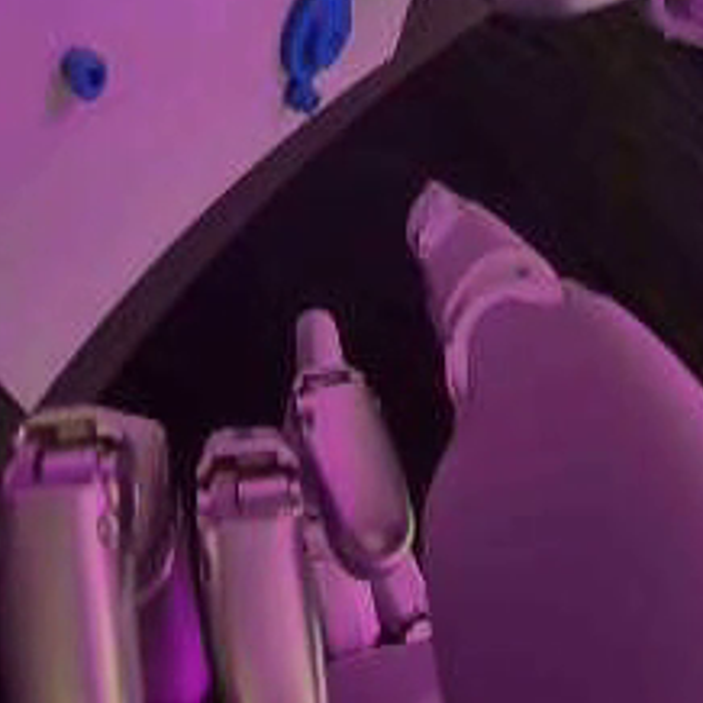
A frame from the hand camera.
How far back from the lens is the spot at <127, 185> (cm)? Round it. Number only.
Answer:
21
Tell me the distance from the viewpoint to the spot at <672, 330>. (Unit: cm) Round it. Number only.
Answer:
85
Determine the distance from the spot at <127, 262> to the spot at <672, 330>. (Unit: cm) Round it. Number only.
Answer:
108
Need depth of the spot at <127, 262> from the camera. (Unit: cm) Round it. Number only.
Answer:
25
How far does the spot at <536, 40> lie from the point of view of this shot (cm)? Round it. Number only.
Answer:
117
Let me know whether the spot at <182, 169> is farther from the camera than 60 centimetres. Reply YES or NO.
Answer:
NO
